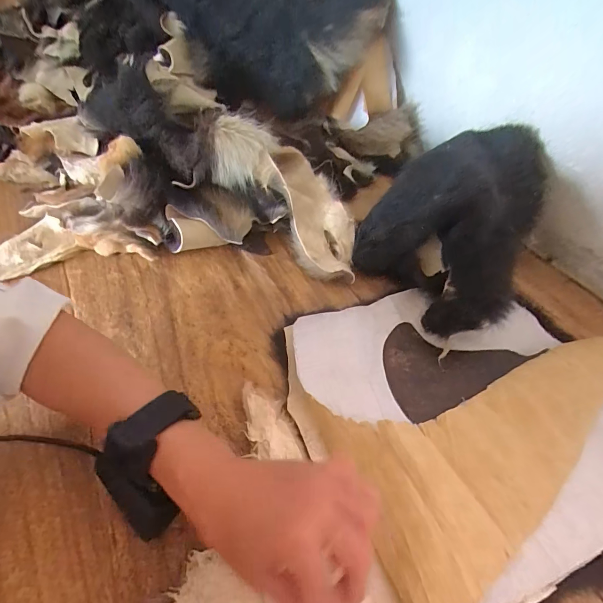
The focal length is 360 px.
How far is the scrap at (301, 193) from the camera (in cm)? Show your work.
Endpoints: (212, 132), (353, 275)
Physical span ≈ 25.9 cm
Span in the image = √((353 - 212)² + (275 - 132)²) = 201 px
Distance from the camera = focal length · physical span / span in the image = 360 · 25.9 / 201 = 46.4 cm
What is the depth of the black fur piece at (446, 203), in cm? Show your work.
Endpoints: (450, 138), (449, 336)
Physical span ≈ 24.2 cm
Span in the image = √((450 - 449)² + (336 - 138)²) = 198 px
Distance from the camera = focal length · physical span / span in the image = 360 · 24.2 / 198 = 44.0 cm
